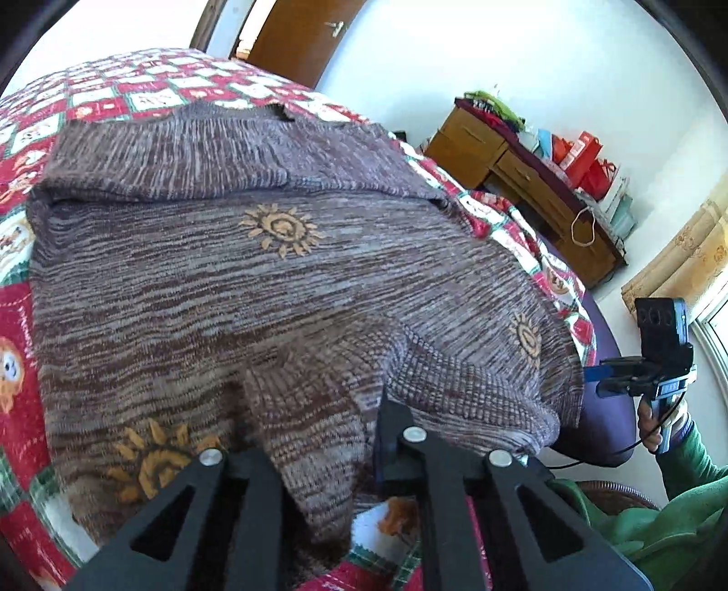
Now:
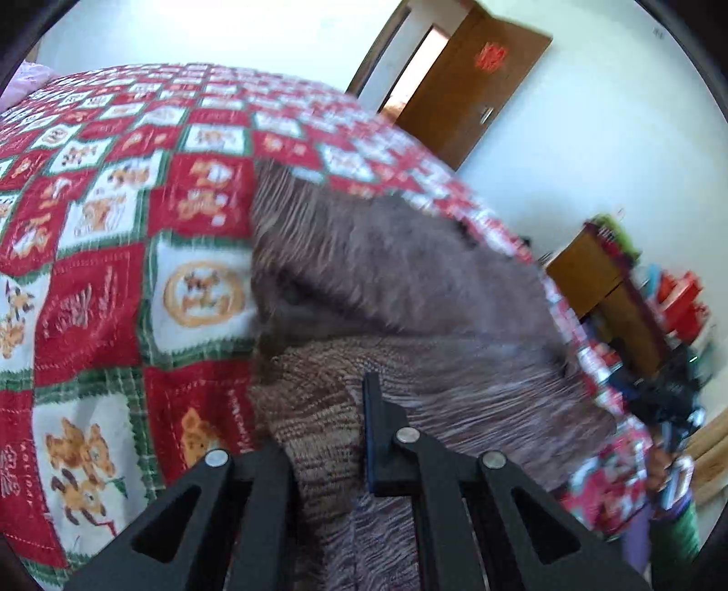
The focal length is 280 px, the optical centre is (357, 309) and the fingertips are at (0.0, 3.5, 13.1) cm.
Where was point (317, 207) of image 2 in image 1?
[103, 137]
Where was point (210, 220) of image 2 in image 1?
[21, 193]
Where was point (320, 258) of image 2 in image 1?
[98, 172]
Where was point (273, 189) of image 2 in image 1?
[65, 141]
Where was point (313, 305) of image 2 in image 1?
[84, 209]
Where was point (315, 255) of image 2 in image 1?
[90, 172]
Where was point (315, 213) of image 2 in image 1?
[100, 142]
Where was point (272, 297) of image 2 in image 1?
[37, 215]
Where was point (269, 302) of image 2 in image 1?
[35, 221]
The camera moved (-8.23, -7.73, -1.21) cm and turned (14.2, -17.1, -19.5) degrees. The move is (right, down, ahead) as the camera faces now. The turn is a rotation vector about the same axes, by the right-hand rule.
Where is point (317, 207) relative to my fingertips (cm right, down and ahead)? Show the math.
In image 1: (103, 137)
Lens distortion: too large to triangulate
Depth ≈ 24.5 cm
Right of the camera ≈ -3.6 cm
Down from the camera ≈ -9.4 cm
From the fingertips = (right, down, depth) - fingertips = (-3.6, -9.4, 24.5) - (0.0, 3.5, 13.1) = (-3.6, -12.9, 11.4) cm
Would the fingertips close on that exact spot? no
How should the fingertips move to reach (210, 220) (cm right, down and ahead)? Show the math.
In image 1: (21, 193)
Lens distortion: too large to triangulate
Depth ≈ 18.7 cm
Right of the camera ≈ -11.3 cm
Down from the camera ≈ -6.9 cm
From the fingertips = (right, down, depth) - fingertips = (-11.3, -6.9, 18.7) - (0.0, 3.5, 13.1) = (-11.3, -10.4, 5.6) cm
Would the fingertips close on that exact spot? no
